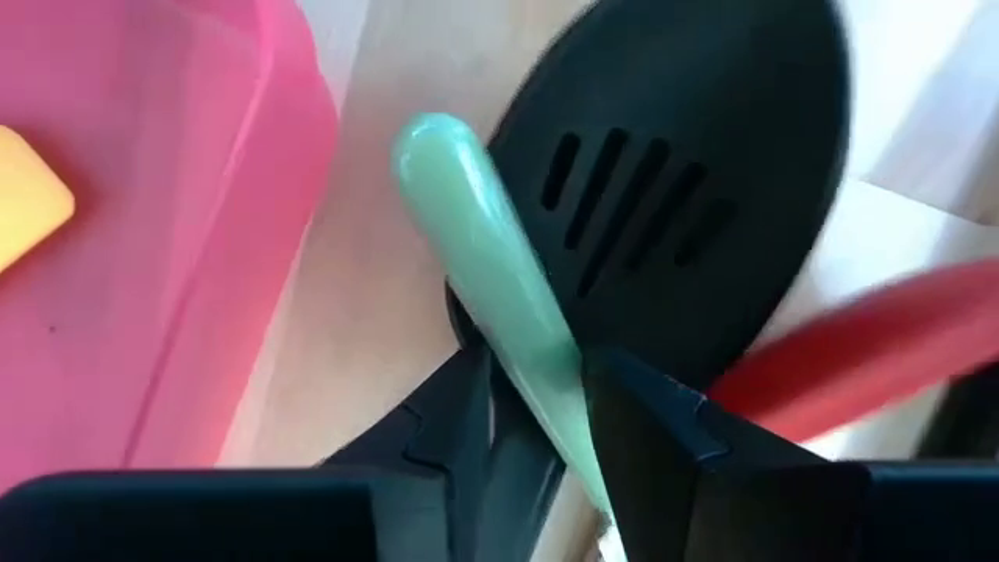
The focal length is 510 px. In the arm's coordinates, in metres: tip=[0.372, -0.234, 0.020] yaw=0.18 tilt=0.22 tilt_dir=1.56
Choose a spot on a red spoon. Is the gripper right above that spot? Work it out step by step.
Red spoon: at (910, 336)
Going straight down, the gripper lands at: (546, 362)
Gap right in the picture ≈ 0.064 m
Gap up in the picture ≈ 0.010 m
Picture right, in the arm's axes = (cos(yaw), sin(yaw)) = (cos(0.18), sin(0.18)) = (0.984, 0.179)
Picture up, in the arm's axes = (-sin(yaw), cos(yaw)) = (-0.179, 0.984)
Move = gap right × picture right + gap up × picture up = 0.064 × (0.984, 0.179) + 0.010 × (-0.179, 0.984) = (0.061, 0.021) m
Goal = tip + move = (0.372, -0.234) + (0.061, 0.021) = (0.433, -0.213) m
Length of the move = √(0.061² + 0.021²) = 0.065 m
Lined up (within 0.02 m)? 0.065 ≥ 0.02, so no
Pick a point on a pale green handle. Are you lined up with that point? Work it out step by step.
Pale green handle: at (453, 189)
Going straight down, the gripper lands at: (546, 362)
Gap right in the picture ≈ -0.019 m
Gap up in the picture ≈ 0.036 m
Picture right, in the arm's axes = (cos(yaw), sin(yaw)) = (cos(0.18), sin(0.18)) = (0.984, 0.179)
Picture up, in the arm's axes = (-sin(yaw), cos(yaw)) = (-0.179, 0.984)
Move = gap right × picture right + gap up × picture up = -0.019 × (0.984, 0.179) + 0.036 × (-0.179, 0.984) = (-0.025, 0.032) m
Goal = tip + move = (0.372, -0.234) + (-0.025, 0.032) = (0.347, -0.202) m
Length of the move = √((-0.025)² + 0.032²) = 0.041 m
Lined up (within 0.02 m)? 0.041 ≥ 0.02, so no
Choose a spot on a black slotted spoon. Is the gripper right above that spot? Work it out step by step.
Black slotted spoon: at (667, 145)
Going straight down, the gripper lands at: (546, 362)
Gap right in the picture ≈ 0.026 m
Gap up in the picture ≈ 0.046 m
Picture right, in the arm's axes = (cos(yaw), sin(yaw)) = (cos(0.18), sin(0.18)) = (0.984, 0.179)
Picture up, in the arm's axes = (-sin(yaw), cos(yaw)) = (-0.179, 0.984)
Move = gap right × picture right + gap up × picture up = 0.026 × (0.984, 0.179) + 0.046 × (-0.179, 0.984) = (0.017, 0.050) m
Goal = tip + move = (0.372, -0.234) + (0.017, 0.050) = (0.389, -0.184) m
Length of the move = √(0.017² + 0.050²) = 0.053 m
Lined up (within 0.02 m)? 0.053 ≥ 0.02, so no
